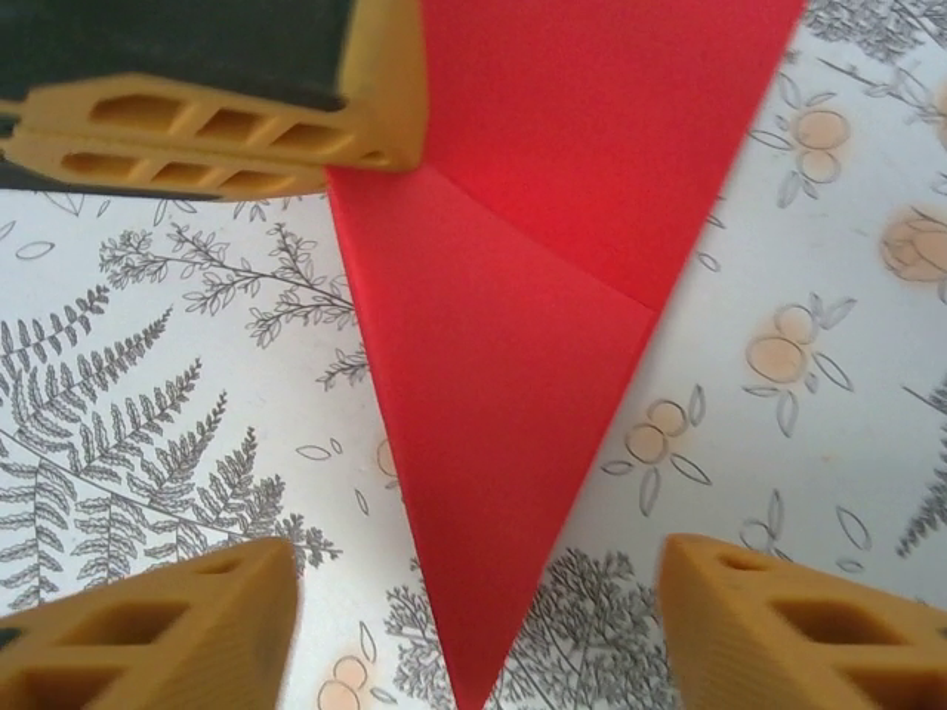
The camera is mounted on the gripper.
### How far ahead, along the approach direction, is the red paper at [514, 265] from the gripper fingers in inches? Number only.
2.5

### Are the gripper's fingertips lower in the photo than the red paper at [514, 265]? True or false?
true

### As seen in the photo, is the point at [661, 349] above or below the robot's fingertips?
above

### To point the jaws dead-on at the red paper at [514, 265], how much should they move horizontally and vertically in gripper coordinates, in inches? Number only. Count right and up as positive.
0.3, 1.2

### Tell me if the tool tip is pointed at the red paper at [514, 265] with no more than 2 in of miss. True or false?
true

